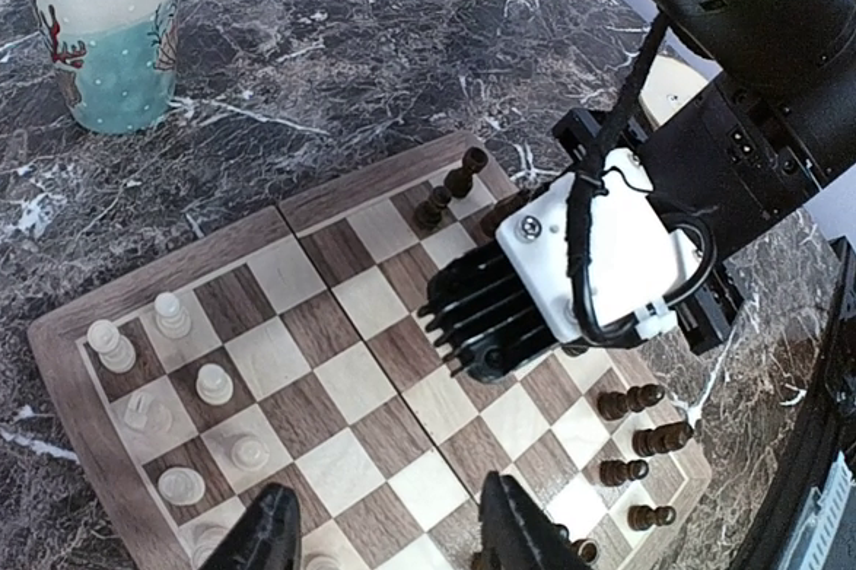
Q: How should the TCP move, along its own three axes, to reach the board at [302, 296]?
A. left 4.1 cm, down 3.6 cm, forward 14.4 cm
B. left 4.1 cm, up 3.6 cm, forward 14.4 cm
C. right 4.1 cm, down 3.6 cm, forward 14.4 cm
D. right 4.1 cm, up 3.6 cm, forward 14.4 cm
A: A
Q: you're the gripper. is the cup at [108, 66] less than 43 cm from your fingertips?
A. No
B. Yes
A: B
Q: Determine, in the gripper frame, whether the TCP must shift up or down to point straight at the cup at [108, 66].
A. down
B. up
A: B
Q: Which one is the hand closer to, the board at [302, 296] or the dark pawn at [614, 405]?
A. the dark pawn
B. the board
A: B
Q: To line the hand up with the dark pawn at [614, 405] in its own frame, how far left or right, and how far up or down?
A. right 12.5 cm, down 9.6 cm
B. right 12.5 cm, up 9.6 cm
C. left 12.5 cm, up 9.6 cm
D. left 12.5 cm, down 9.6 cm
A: A
